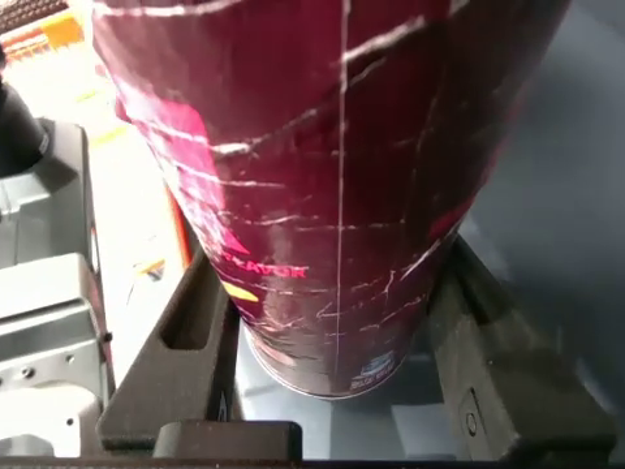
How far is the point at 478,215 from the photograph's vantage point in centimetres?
21.6

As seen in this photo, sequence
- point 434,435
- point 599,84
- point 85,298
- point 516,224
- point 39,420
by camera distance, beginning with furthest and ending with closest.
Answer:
point 85,298 > point 39,420 > point 599,84 > point 516,224 > point 434,435

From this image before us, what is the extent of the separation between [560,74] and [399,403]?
0.226 meters

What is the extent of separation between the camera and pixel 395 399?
17.4 cm

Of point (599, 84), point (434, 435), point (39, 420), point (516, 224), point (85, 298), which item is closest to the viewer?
point (434, 435)

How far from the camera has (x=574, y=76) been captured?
26.4cm

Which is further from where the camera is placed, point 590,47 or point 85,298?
point 85,298

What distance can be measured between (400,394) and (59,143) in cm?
45.8

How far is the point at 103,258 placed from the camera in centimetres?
42.2

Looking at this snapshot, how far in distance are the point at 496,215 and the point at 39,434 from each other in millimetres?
346

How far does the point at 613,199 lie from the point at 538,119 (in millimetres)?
64

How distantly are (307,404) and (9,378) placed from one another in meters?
0.308

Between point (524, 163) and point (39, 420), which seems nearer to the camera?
point (524, 163)

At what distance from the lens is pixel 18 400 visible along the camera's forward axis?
0.323 metres

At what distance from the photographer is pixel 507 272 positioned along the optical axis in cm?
19.8

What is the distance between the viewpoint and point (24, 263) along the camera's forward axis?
38.5cm

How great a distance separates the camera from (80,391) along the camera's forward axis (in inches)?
13.31

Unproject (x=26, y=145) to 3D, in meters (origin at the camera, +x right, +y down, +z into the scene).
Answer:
(-0.292, -0.091, 0.424)

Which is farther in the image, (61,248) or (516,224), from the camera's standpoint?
(61,248)

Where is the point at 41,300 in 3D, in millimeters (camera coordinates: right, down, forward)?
(-240, 58, 368)

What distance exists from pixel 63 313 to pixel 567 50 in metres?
0.441

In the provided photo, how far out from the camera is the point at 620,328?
0.588ft

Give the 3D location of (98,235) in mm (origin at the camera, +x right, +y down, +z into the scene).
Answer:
(-223, 1, 437)
